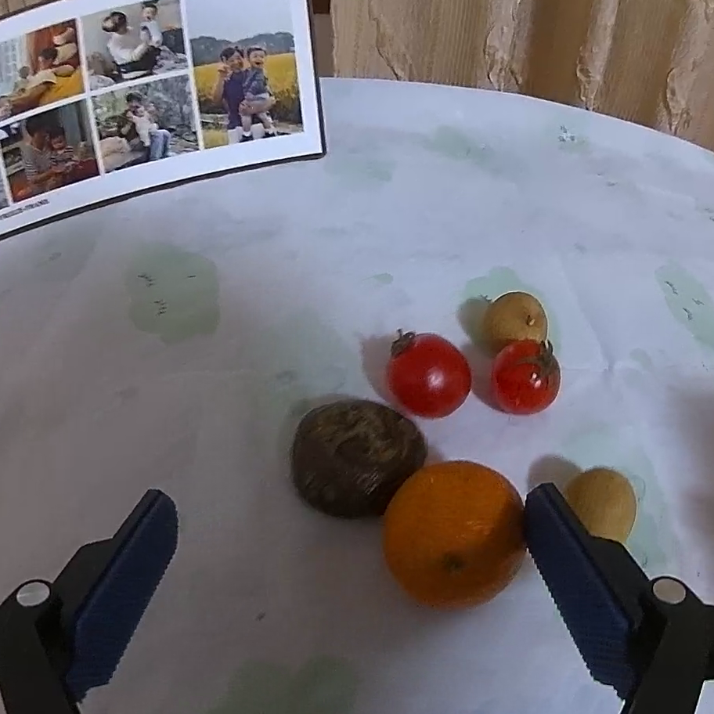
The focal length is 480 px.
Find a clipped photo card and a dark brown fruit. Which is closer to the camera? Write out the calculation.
Clipped photo card: pixel (102, 103), depth ≈ 23.4 cm
Dark brown fruit: pixel (357, 458), depth ≈ 13.4 cm
Depths: 13.4 < 23.4
Closer to the camera: dark brown fruit
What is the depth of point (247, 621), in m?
0.118
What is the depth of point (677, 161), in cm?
36.9
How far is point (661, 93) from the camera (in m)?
0.506
